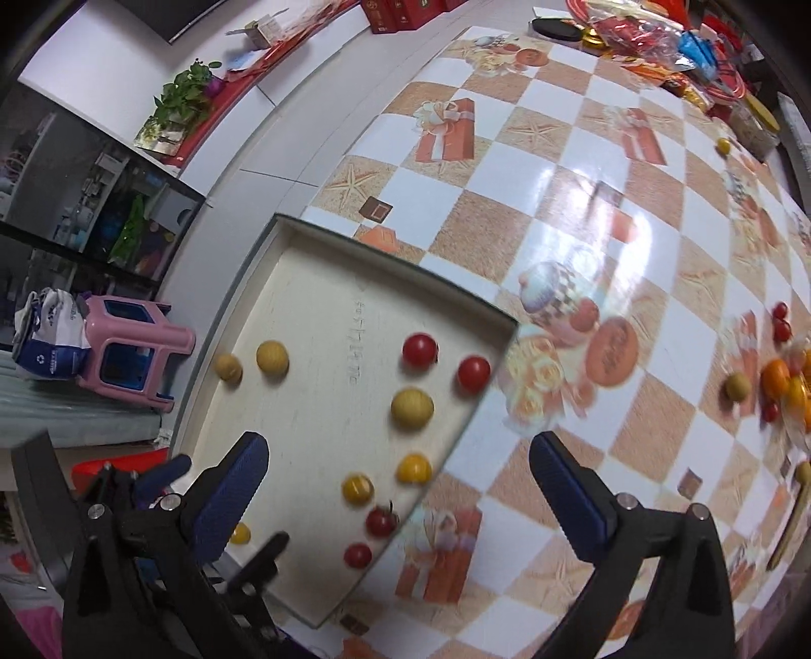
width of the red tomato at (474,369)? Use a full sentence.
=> The span of the red tomato at (474,369) from edge to edge is 0.020 m.
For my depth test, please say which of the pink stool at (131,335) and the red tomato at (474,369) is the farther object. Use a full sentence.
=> Of the pink stool at (131,335) and the red tomato at (474,369), the more remote from the camera is the pink stool.
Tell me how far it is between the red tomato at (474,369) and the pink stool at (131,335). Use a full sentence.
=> distance from the red tomato at (474,369) to the pink stool at (131,335) is roughly 1.163 m
